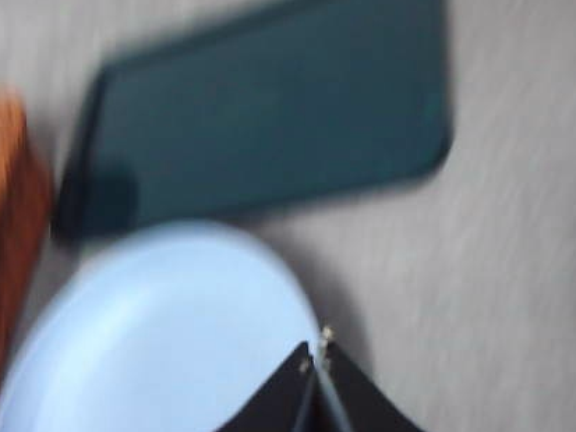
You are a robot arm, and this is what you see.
dist the dark tray at (279, 112) to the blue plate at (159, 349):
14.9 cm
the blue plate at (159, 349) distance from lens:
34.3 cm
the dark tray at (279, 112) depth from viewpoint:
36.4 cm
